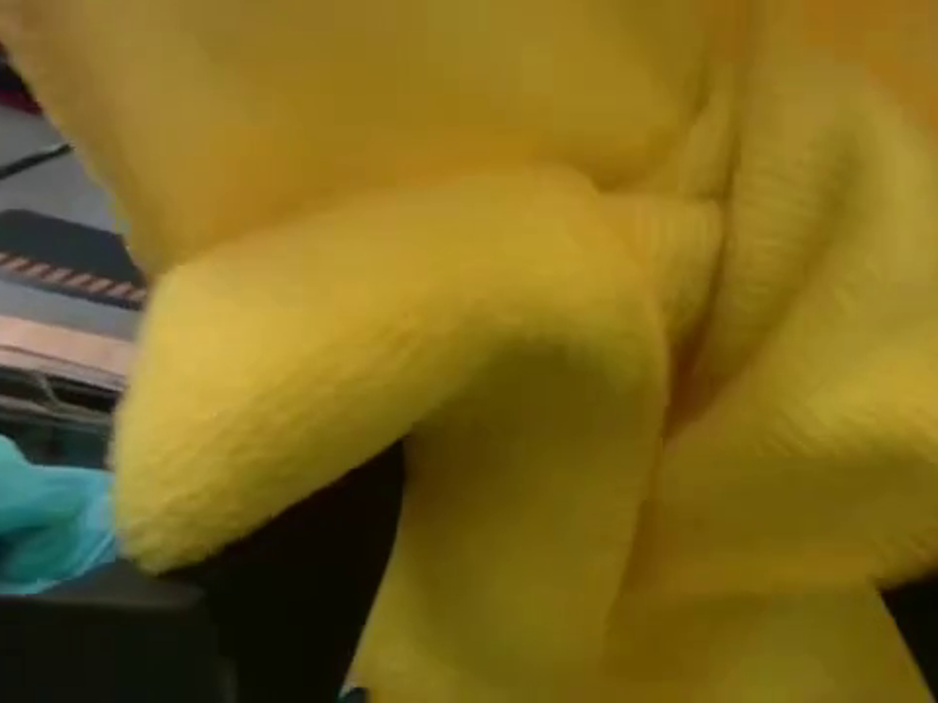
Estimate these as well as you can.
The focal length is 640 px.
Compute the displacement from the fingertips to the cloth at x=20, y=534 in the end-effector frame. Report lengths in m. 0.327 meters left, 0.168 meters down and 0.213 meters forward.
